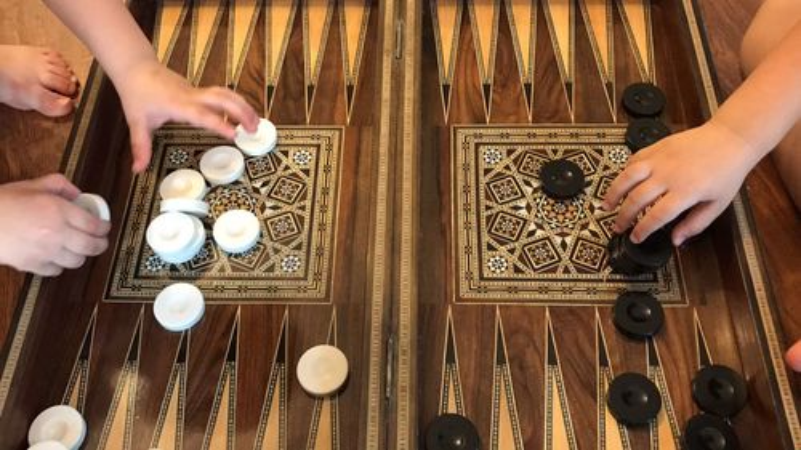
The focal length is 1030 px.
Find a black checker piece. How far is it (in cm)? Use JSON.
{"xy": [633, 399], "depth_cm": 58.1}
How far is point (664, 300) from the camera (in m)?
0.613
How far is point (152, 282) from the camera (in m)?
0.628
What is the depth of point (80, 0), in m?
0.652
